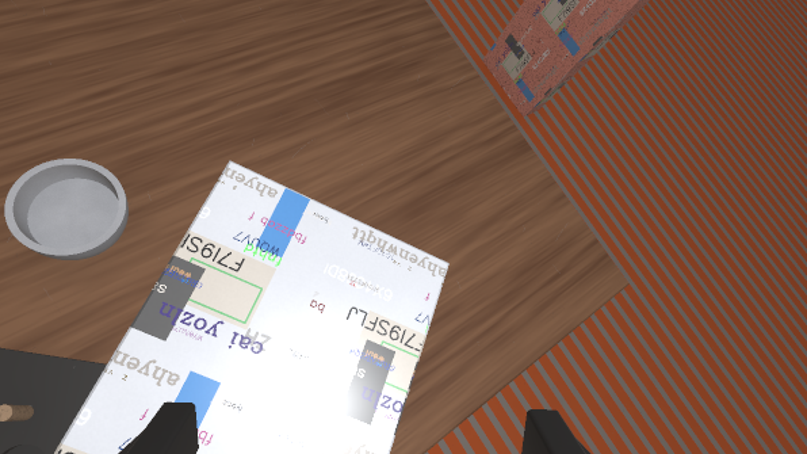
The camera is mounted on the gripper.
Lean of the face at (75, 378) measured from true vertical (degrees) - 90 degrees
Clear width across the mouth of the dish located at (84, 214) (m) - 0.063 m
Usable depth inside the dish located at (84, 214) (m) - 0.018 m
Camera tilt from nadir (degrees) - 29 degrees
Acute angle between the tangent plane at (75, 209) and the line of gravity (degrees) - 90 degrees
